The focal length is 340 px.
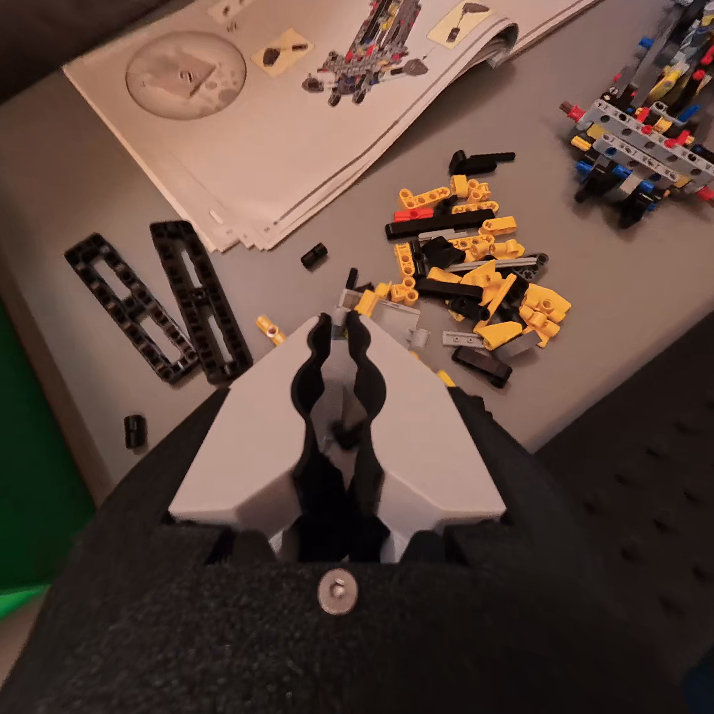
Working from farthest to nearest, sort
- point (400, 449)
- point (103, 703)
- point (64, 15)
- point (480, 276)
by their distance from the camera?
point (64, 15), point (480, 276), point (400, 449), point (103, 703)

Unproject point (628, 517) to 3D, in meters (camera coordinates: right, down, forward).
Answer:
(0.124, 0.073, 0.159)

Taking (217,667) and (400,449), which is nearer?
(217,667)

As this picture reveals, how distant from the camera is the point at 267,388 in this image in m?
0.095

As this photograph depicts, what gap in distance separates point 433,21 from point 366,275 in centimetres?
19.0

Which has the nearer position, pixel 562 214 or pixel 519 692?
pixel 519 692

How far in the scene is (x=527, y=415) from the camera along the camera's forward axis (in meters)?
0.191

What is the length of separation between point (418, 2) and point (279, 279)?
228 millimetres

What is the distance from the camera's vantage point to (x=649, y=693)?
0.045 metres

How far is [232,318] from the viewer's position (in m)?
0.188

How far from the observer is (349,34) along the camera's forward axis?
0.806 ft

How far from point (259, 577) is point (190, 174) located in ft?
0.804

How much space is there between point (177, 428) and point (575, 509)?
0.172m

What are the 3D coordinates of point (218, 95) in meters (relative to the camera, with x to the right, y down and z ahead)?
(-0.099, -0.185, 0.233)

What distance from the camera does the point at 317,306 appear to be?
7.90 inches

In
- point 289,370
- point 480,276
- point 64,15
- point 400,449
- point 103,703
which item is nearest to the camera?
point 103,703

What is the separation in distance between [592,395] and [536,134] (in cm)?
18.7

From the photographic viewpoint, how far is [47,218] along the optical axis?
20.2 cm

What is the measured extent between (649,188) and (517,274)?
0.307 feet

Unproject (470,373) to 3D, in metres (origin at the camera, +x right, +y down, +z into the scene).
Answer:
(0.064, 0.009, 0.195)

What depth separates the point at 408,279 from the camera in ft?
0.659

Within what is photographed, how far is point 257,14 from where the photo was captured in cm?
25.3
